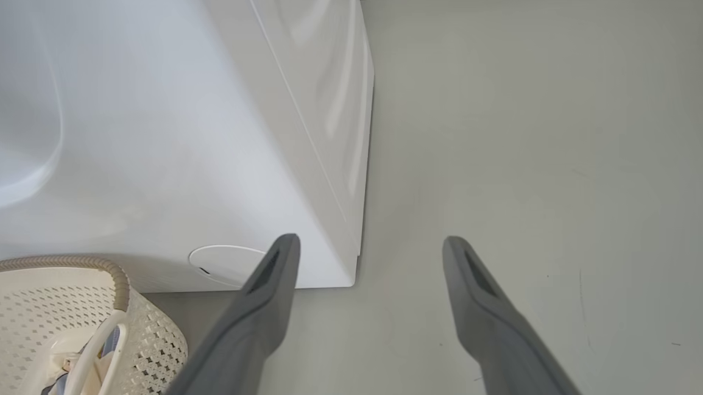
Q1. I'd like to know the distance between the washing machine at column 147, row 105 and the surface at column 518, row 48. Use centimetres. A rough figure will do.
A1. About 59 centimetres

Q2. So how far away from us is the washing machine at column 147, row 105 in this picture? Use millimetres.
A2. About 200 millimetres

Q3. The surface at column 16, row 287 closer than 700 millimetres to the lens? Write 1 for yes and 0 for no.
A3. 1

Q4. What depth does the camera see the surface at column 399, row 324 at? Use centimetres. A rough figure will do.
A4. About 38 centimetres

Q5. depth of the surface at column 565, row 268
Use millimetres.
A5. About 372 millimetres

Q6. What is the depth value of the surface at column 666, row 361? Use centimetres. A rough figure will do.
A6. About 30 centimetres

